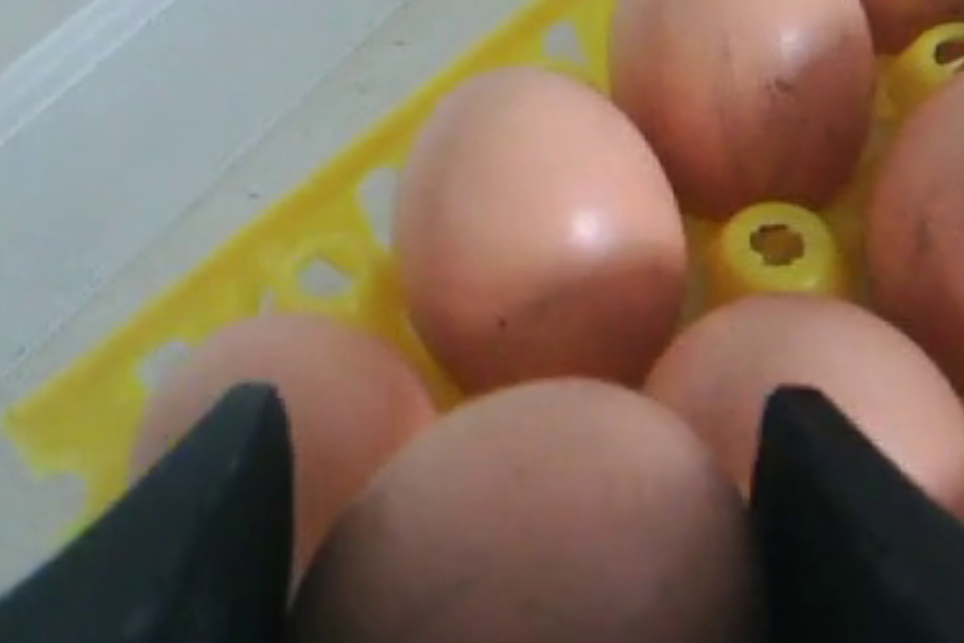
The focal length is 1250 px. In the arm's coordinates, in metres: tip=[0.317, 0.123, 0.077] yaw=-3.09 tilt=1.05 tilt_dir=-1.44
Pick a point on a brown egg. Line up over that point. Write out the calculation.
Brown egg: at (521, 600)
Where the gripper would land: (526, 477)
Error right in the image: about 0.002 m
Error up in the image: about -0.019 m
Image right, in the arm's axes = (cos(yaw), sin(yaw)) = (cos(-3.09), sin(-3.09)) = (-0.999, -0.052)
Image up, in the arm's axes = (-sin(yaw), cos(yaw)) = (0.052, -0.999)
Move = error right * image right + error up * image up = 0.002 * (-0.999, -0.052) + (-0.019) * (0.052, -0.999) = (-0.003, 0.019) m
Target = tip + move = (0.317, 0.123) + (-0.003, 0.019) = (0.314, 0.142) m
Distance to move = sqrt((-0.003)^2 + 0.019^2) = 0.019 m
Lined up before moving (within 0.02 m)? 0.019 < 0.02, so yes
